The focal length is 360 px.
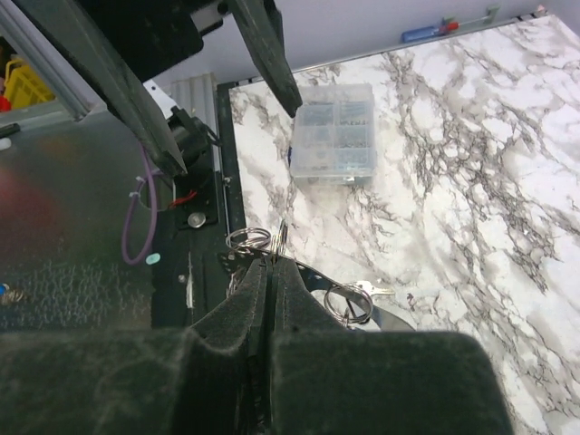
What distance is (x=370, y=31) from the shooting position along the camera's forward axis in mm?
769

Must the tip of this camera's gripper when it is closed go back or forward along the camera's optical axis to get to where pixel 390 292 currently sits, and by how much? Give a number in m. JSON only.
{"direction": "forward", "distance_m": 0.338}

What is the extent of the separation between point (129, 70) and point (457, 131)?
59.1 cm

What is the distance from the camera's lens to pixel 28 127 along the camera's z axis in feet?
2.563

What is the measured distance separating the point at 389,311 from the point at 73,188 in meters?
0.606

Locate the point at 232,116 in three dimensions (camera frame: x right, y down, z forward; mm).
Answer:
(-121, -208, 713)

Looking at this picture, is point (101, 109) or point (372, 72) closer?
point (372, 72)

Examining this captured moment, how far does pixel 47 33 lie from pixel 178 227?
476 mm

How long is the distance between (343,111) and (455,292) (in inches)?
13.55

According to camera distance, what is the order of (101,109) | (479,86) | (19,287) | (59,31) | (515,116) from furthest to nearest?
(101,109)
(479,86)
(515,116)
(19,287)
(59,31)

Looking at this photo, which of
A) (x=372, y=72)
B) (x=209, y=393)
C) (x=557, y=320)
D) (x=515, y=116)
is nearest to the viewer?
(x=209, y=393)

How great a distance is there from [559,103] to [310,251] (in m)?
0.514

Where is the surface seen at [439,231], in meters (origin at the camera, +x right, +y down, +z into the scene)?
(0.216, 0.017, 0.524)

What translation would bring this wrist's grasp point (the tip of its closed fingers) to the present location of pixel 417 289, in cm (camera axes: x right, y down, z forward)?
(17.6, 7.6, 33.6)

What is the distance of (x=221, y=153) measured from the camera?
2.185 ft

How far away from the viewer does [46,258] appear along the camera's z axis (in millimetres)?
595

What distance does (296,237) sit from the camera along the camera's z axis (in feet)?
1.808

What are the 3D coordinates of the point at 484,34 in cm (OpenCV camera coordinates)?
(40.1, -38.8, 73.4)

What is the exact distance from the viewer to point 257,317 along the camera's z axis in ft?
0.289

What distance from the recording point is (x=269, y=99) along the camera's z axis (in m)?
0.721

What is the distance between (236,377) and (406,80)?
74.1cm

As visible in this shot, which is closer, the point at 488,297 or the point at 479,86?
the point at 488,297

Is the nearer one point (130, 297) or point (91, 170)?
point (130, 297)

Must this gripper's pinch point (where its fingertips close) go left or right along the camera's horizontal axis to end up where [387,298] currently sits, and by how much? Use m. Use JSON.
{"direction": "right", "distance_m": 0.135}

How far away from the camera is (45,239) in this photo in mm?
615

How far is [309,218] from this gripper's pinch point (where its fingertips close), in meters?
0.418

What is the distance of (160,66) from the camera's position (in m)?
0.186
